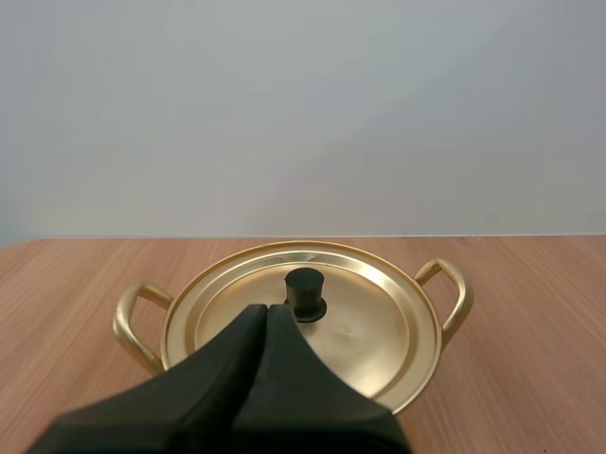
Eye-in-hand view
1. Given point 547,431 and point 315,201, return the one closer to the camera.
Point 547,431
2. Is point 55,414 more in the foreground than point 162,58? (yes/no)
Yes
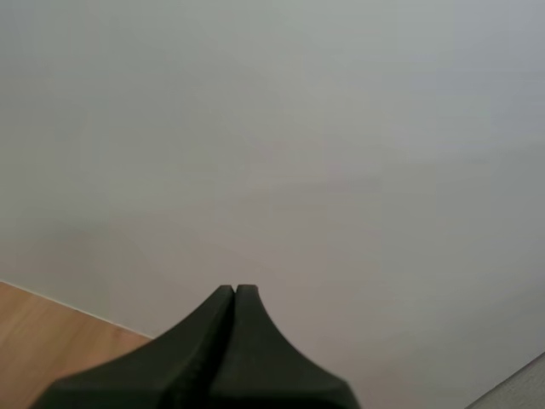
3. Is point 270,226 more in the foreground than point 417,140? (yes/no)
No
